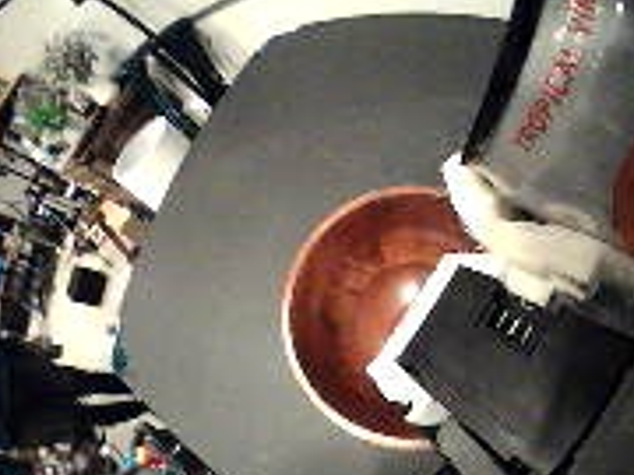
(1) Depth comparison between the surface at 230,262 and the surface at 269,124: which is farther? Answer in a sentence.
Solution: Out of the surface at 230,262 and the surface at 269,124, the one further from the camera is the surface at 269,124.
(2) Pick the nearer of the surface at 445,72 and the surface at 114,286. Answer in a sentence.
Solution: In the comparison between the surface at 445,72 and the surface at 114,286, the closer to the camera is the surface at 445,72.
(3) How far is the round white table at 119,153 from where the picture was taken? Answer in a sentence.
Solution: I don't see any round white table in this image.
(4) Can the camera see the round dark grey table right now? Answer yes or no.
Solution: Yes
